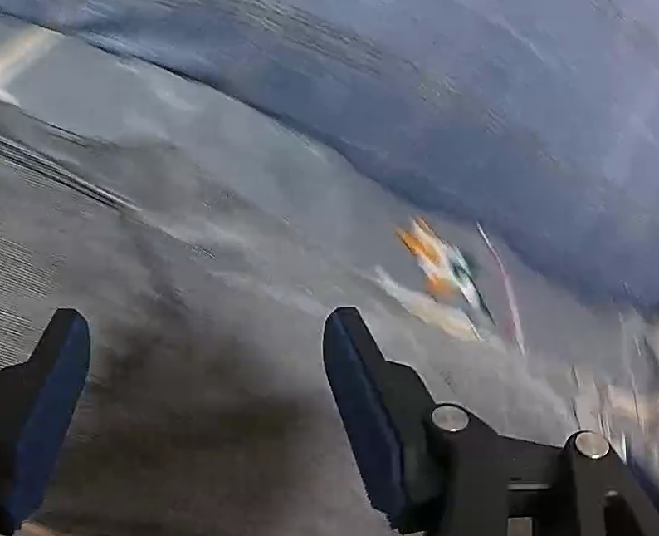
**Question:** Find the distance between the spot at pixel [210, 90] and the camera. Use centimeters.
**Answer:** 39.0 cm

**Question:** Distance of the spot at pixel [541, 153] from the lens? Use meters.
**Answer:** 0.457 m

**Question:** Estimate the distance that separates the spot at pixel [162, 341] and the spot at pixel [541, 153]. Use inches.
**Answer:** 15.4 in

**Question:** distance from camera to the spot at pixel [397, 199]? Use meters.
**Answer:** 0.461 m

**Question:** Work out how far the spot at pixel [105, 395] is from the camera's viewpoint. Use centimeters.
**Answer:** 19.5 cm

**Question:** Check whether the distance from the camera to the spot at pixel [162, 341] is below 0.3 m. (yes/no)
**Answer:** yes

